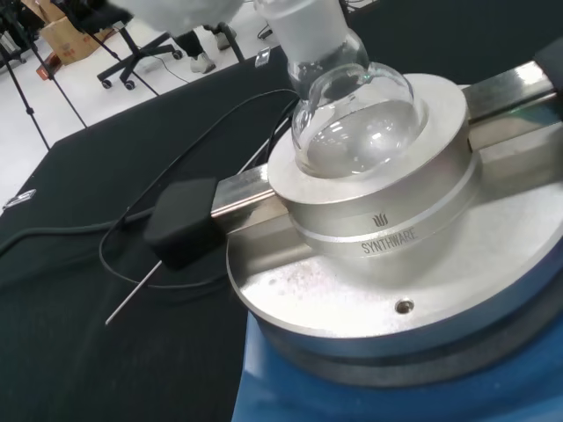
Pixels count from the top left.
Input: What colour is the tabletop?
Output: The tabletop is black.
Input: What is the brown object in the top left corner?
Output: A cardboard box.
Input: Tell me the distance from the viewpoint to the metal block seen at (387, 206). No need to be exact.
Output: 18 centimetres
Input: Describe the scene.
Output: A clear round-bottom glass flask sits in a silver metal heating block marked SYNTHWARE, on a round metal plate with a blue base. The block has handles with black ends, and a thin metal rod and dark cables lie on the black table beside it. In the background are an office chair, a cardboard box and someone's feet on a pale floor.
